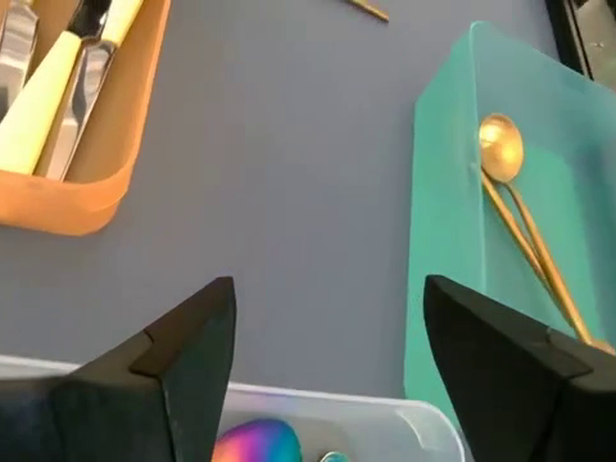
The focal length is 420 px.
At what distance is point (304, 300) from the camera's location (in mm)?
226

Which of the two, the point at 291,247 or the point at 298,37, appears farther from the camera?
the point at 298,37

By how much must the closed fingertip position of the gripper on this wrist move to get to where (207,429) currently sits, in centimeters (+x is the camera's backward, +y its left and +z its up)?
(2.8, 2.5, -2.1)

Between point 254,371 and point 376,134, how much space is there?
182 millimetres

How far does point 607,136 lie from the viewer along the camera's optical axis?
0.35 m

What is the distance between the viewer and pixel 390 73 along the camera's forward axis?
0.33 m

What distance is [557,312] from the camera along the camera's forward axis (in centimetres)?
29.9

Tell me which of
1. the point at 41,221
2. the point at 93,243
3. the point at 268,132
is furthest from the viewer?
the point at 268,132

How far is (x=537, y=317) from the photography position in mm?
290

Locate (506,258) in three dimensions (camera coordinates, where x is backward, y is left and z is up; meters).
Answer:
(-0.299, -0.138, -0.019)

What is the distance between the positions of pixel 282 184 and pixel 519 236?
0.18m

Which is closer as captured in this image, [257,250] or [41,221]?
[41,221]

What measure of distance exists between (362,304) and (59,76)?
0.20 meters

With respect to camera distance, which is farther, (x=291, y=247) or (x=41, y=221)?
(x=291, y=247)

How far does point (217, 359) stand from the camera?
0.283ft

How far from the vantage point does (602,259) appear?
0.34 meters

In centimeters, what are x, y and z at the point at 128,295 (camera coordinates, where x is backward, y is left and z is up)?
(-19.0, 8.4, -3.0)

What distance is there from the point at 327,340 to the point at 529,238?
18.8 cm

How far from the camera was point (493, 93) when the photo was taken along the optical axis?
0.33 m

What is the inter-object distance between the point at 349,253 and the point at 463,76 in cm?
13.3

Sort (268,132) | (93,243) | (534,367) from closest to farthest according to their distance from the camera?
(534,367) → (93,243) → (268,132)

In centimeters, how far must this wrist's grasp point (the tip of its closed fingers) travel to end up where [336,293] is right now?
12.8

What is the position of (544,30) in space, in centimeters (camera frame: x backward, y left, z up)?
(-46.0, -25.5, 21.6)

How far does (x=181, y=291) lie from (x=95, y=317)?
0.04 metres

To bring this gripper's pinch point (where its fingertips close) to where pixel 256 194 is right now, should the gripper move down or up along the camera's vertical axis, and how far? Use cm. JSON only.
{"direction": "up", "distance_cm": 4.0}

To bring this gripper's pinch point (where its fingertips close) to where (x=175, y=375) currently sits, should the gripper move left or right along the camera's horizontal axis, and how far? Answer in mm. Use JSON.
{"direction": "left", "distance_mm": 26}

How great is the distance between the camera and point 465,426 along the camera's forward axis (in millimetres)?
88
